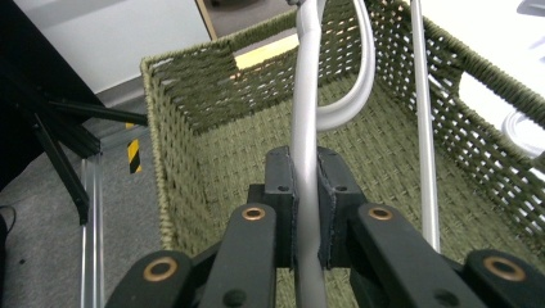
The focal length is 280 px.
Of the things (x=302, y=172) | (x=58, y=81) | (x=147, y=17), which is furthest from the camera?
(x=147, y=17)

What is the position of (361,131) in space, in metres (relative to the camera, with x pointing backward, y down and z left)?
(-0.322, -0.026, -0.103)

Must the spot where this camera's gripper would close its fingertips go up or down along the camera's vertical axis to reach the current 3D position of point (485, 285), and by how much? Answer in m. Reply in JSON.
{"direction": "down", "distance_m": 0.018}

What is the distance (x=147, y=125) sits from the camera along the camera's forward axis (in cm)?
130.0

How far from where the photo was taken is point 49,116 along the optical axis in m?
1.05

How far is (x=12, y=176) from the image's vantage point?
113.8cm

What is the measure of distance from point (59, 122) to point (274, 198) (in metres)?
1.33

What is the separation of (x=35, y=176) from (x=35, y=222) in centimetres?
25.8

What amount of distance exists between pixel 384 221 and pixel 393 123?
0.910 ft

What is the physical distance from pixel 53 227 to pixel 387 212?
138.9 centimetres

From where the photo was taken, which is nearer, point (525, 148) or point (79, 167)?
point (525, 148)

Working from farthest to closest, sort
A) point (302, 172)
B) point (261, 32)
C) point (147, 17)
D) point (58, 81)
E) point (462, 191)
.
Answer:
1. point (147, 17)
2. point (58, 81)
3. point (261, 32)
4. point (462, 191)
5. point (302, 172)

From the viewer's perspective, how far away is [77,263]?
99.2cm

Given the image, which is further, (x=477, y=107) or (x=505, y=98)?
(x=477, y=107)

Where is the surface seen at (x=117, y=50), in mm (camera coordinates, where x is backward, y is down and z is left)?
(-1255, -469, 704)

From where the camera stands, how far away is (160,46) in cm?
131.2

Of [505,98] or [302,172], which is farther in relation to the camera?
[505,98]

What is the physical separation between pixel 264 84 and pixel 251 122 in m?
0.05

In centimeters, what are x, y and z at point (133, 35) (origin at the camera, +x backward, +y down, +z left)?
(-123.2, -52.9, 62.2)

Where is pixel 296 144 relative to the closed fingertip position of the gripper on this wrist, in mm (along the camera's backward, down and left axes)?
(13, -11, 1)

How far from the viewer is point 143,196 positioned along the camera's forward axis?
1.11 metres

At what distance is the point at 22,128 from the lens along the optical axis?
106.0 cm

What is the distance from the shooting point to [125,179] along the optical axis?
1178 millimetres

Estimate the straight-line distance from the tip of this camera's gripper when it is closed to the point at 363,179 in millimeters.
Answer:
196

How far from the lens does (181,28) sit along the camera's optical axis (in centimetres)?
129.2

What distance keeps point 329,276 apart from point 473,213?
0.14 metres

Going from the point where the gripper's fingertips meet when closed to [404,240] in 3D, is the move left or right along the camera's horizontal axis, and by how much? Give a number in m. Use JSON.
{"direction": "right", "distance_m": 0.020}
